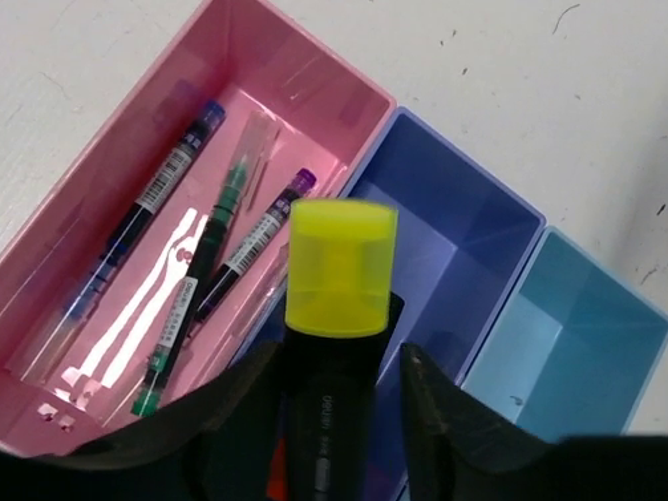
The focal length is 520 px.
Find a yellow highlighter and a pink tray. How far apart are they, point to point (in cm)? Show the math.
Yellow highlighter: at (343, 308), depth ~ 12.8 cm
Pink tray: at (239, 53), depth ~ 21.7 cm
Offset across the image ~ 11.4 cm
Depth offset = 21.7 - 12.8 = 8.9 cm
Straight-line distance = sqrt(offset across the image**2 + depth offset**2) = sqrt(11.4**2 + 8.9**2) = 14.5 cm
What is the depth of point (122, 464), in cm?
6.2
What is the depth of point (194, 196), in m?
0.234
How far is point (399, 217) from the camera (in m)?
0.262
